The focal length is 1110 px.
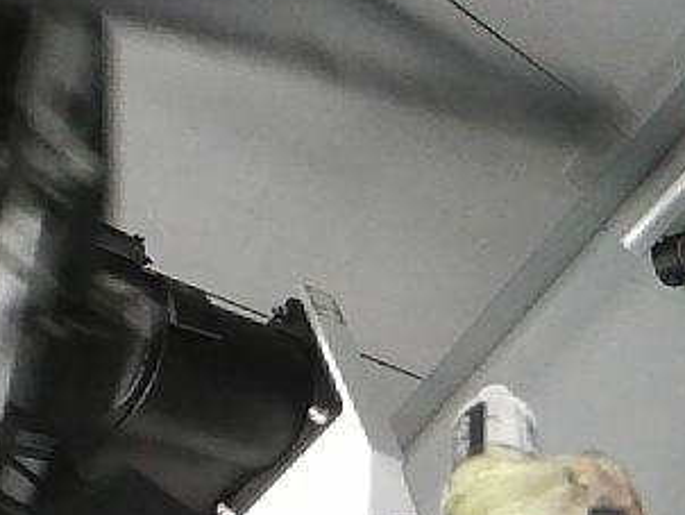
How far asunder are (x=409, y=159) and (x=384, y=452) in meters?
0.753

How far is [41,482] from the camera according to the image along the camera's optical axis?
17.3cm

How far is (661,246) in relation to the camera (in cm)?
130.5

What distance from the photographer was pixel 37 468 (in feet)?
0.560

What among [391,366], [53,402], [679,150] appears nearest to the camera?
[53,402]

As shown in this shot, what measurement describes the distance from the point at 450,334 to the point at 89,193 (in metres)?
1.300

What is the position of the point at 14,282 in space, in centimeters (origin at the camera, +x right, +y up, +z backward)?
(-4.3, -0.4, -15.8)

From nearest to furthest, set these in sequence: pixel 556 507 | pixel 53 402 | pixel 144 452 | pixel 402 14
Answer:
1. pixel 556 507
2. pixel 402 14
3. pixel 53 402
4. pixel 144 452

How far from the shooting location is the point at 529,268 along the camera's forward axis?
1404 mm

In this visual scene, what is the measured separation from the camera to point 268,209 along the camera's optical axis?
1.221m

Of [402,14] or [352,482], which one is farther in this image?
[352,482]

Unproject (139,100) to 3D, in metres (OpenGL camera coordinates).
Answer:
(-0.186, 0.145, -1.081)

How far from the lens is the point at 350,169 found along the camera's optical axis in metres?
1.214

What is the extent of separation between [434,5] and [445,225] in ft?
1.013

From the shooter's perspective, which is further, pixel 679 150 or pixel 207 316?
pixel 679 150

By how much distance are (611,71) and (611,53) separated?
2.5cm

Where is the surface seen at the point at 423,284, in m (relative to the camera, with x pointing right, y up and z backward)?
(0.099, -0.033, -1.374)

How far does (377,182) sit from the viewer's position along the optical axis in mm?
1239

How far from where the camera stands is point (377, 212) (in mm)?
1269

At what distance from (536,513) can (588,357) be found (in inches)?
51.03

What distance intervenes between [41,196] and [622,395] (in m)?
1.218

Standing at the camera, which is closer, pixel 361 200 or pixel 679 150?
pixel 361 200

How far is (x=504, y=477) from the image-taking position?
11.6 centimetres
